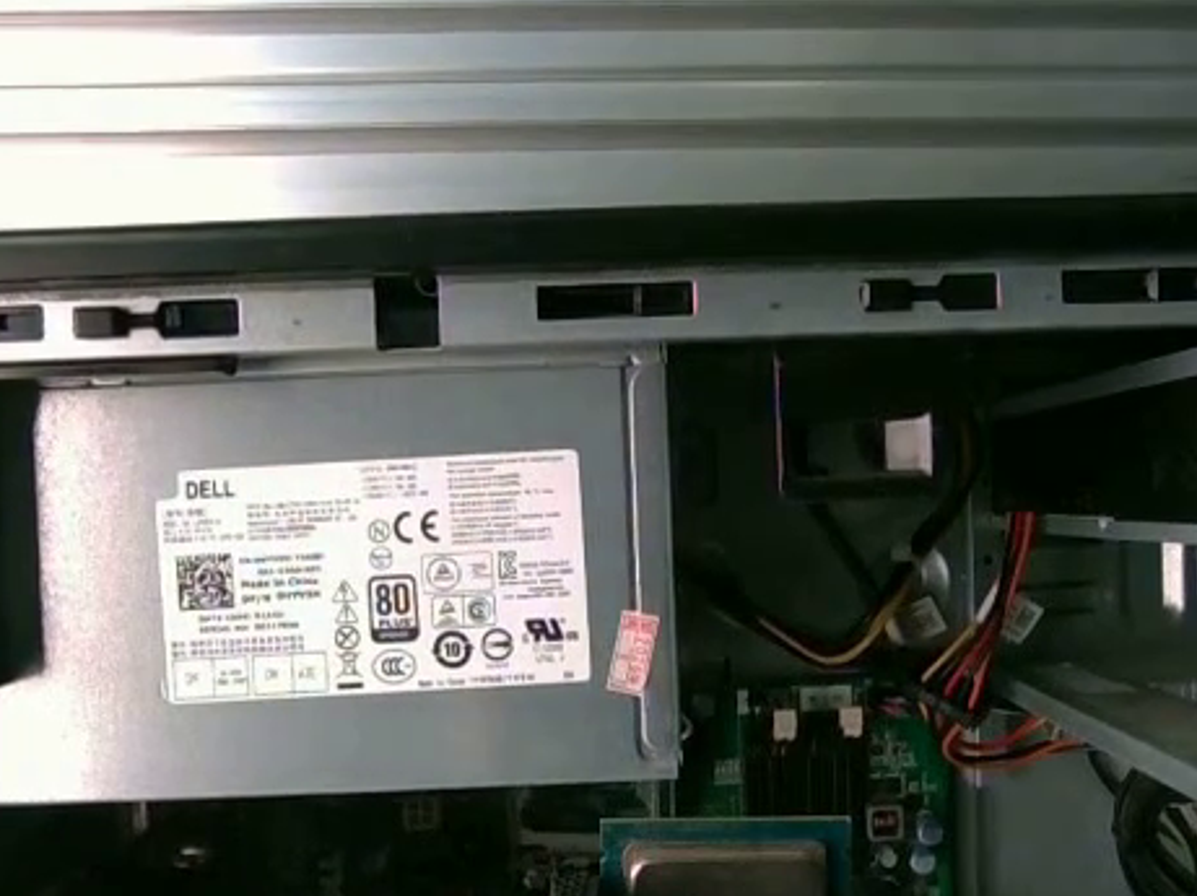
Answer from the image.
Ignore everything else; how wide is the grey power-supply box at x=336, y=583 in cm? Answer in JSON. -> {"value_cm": 7.6}
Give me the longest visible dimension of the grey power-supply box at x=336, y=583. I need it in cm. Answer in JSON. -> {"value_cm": 11.5}
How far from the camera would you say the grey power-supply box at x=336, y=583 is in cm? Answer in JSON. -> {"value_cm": 18.7}
